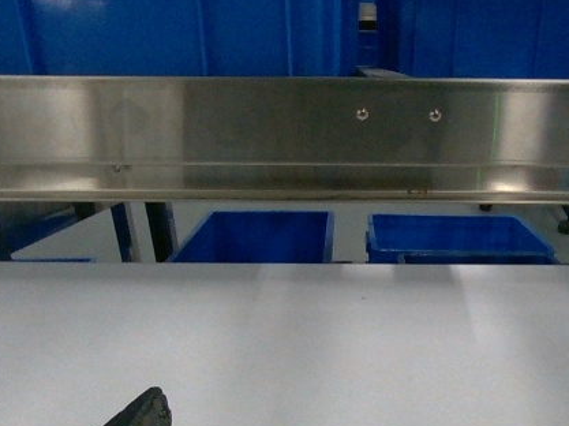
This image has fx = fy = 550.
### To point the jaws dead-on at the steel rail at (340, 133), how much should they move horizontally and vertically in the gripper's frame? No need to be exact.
Left 2 centimeters, down 5 centimeters.

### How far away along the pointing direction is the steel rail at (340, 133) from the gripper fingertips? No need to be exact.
35 centimeters.

